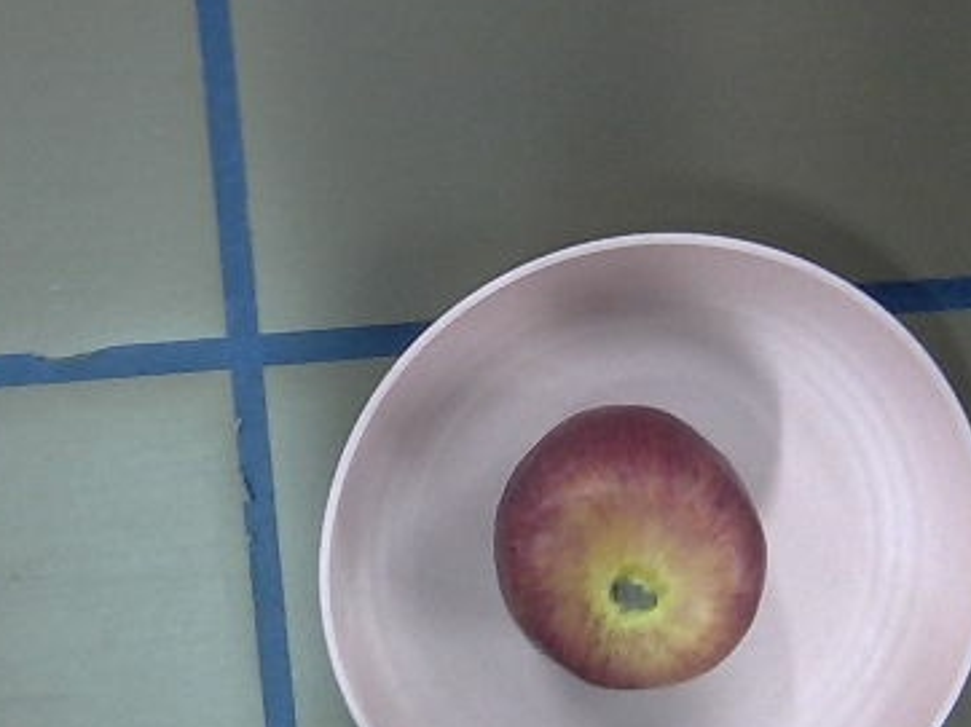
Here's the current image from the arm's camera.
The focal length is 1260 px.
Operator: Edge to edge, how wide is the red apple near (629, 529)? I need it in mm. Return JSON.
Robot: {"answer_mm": 75}
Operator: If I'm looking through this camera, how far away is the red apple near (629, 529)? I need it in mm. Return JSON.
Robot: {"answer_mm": 320}
